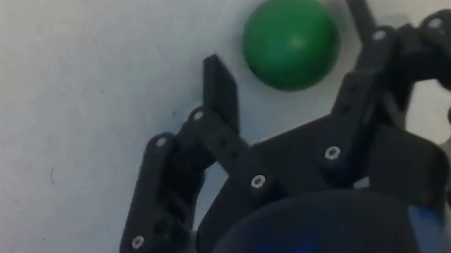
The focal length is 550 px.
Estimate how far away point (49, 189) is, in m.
0.32
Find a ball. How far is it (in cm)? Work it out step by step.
Location: (289, 39)
Endpoints: (256, 76), (325, 7)
Size in pixels = √((325 - 256)² + (76 - 7)²) = 98 px
Physical size ≈ 4.2 cm
Distance from the camera = focal length × physical size / size in pixels = 550 × 4.2 / 98 = 23.6 cm
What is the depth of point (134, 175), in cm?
32.1
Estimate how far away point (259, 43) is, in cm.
23.7
